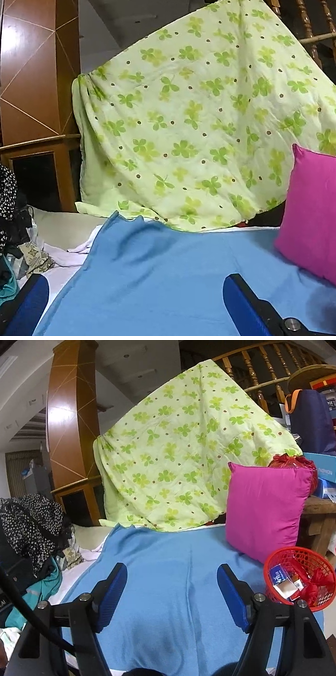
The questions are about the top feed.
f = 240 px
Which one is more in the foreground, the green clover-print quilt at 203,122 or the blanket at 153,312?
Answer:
The blanket
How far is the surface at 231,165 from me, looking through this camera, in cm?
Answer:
118.9 cm
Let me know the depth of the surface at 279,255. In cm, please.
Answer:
72.7 cm
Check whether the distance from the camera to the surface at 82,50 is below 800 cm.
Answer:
Yes
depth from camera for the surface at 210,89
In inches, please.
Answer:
47.4 in
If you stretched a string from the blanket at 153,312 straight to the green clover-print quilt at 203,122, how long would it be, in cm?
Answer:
96.1 cm
